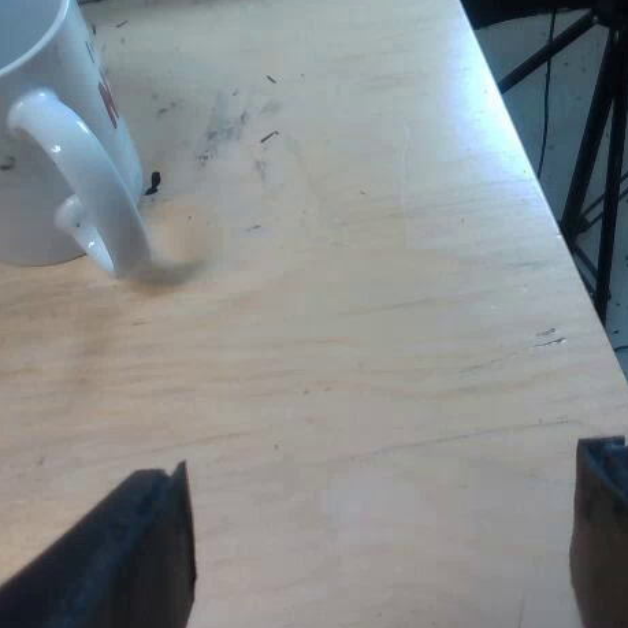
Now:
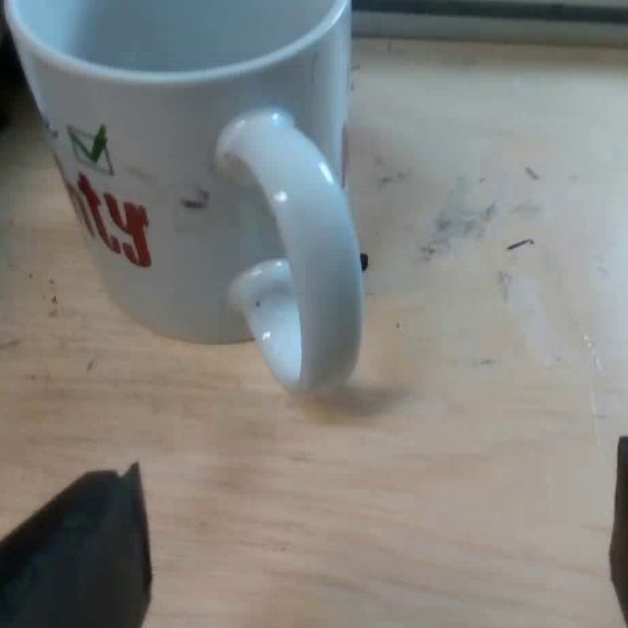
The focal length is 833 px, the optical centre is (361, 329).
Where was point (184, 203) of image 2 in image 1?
[0, 168]
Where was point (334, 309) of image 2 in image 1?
[116, 215]
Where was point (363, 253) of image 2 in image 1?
[154, 172]
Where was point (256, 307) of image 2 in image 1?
[77, 227]
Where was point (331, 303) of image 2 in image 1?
[113, 211]
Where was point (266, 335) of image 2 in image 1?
[91, 244]
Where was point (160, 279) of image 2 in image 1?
[5, 226]
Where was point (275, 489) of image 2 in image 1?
[126, 345]
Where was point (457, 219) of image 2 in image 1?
[221, 128]
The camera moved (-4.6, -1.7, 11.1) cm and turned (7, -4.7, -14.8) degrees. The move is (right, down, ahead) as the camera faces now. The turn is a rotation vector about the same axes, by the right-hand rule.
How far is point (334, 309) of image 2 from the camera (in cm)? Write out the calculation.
In image 1: (116, 215)
Lens distortion: small
With the camera's turn undone = (116, 215) rotated by (-7, 4.7, 14.8) degrees = (214, 269)
Disparity in x = 214 - 334 = -120 px
Pixels from centre = 214 - 361 = -147 px
Depth = (focal length × move right - pixels from centre × move ahead) / disparity = (833 × (-4.6) - (-147) × 11.1) / (-120) = (-3831.8 - (-1631.7)) / (-120) = -2200.1 / (-120) = 18.3 cm
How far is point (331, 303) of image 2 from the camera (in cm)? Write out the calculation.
In image 1: (113, 211)
Lens distortion: small
With the camera's turn undone = (113, 211) rotated by (-7, 4.7, 14.8) degrees = (212, 265)
Disparity in x = 212 - 331 = -119 px
Pixels from centre = 212 - 361 = -149 px
Depth = (focal length × move right - pixels from centre × move ahead) / disparity = (833 × (-4.6) - (-149) × 11.1) / (-119) = (-3831.8 - (-1653.9)) / (-119) = -2177.9 / (-119) = 18.3 cm
